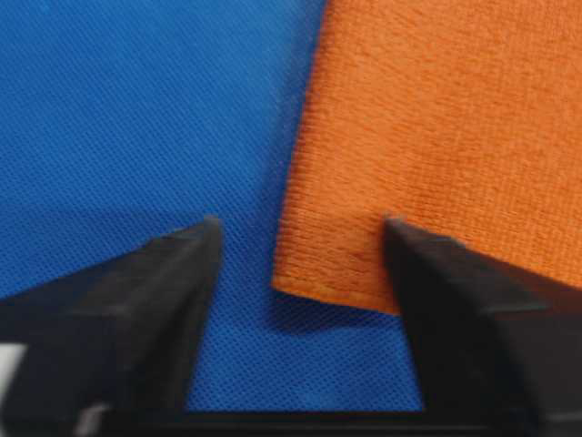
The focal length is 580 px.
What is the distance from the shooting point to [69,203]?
0.520ft

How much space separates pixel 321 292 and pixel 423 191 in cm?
4.2

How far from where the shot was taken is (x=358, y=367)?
0.157 meters

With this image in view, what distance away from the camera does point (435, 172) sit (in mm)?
159

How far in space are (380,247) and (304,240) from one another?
2.2 centimetres

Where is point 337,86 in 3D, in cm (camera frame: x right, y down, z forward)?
(1.6, -3.5, 15.8)

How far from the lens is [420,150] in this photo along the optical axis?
159 millimetres

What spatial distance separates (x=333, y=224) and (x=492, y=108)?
0.055 meters

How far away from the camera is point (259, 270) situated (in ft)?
0.523

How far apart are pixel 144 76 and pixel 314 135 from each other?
0.051 meters

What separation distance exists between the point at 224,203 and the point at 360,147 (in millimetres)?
43

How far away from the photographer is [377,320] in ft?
0.522

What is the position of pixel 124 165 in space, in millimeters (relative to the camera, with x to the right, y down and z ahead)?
(-43, -14, 160)

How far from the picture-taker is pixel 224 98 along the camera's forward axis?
16.3 cm

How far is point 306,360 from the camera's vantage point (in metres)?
0.157

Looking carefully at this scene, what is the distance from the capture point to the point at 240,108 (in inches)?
6.41

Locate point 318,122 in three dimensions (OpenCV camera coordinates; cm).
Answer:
(1.1, -2.6, 16.1)

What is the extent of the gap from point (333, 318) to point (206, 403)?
41 millimetres
